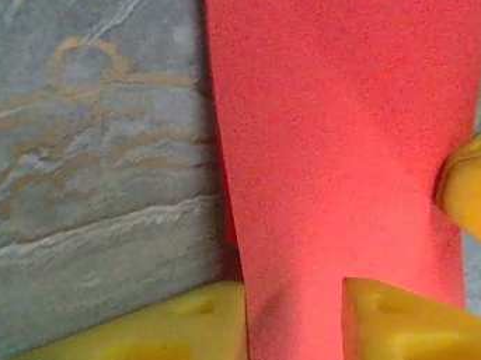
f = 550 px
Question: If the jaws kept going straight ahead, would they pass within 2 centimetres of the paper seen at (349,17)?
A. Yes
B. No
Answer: B. No

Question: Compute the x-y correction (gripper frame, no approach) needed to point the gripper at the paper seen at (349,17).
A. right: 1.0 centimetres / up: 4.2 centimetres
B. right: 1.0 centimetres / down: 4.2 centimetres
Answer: A. right: 1.0 centimetres / up: 4.2 centimetres

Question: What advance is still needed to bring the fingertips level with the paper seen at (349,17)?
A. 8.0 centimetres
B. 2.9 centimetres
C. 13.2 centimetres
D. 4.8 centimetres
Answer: B. 2.9 centimetres

